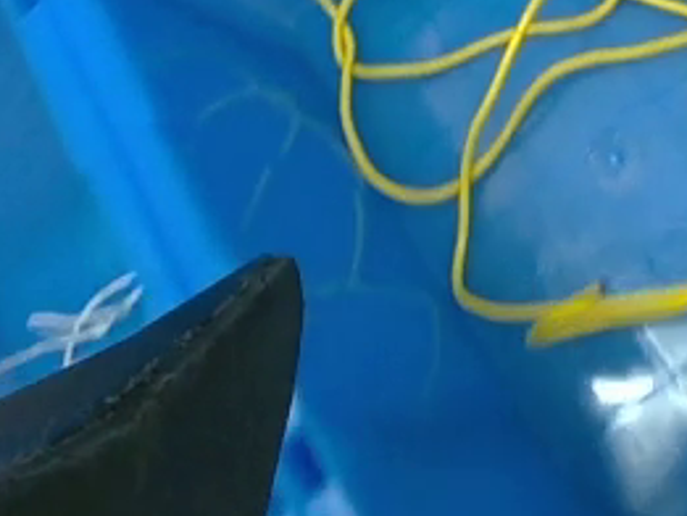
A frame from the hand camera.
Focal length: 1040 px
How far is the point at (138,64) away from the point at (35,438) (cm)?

16.8 cm

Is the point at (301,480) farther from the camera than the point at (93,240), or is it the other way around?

the point at (93,240)

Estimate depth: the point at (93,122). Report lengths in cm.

24.3 cm

